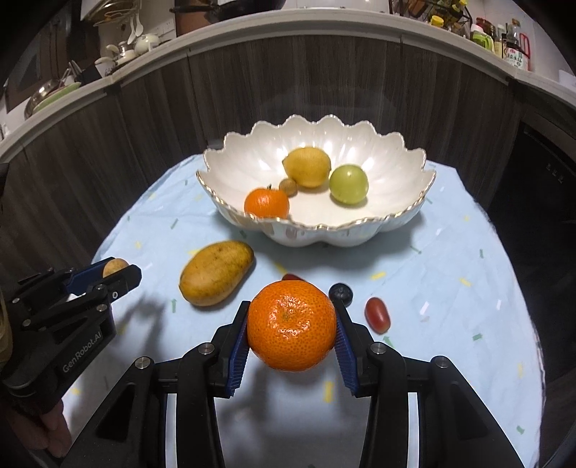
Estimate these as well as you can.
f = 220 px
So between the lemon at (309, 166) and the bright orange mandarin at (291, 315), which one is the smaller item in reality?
the bright orange mandarin

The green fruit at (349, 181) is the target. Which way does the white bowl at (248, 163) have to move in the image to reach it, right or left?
right

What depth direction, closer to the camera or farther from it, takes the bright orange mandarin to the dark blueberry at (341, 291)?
farther

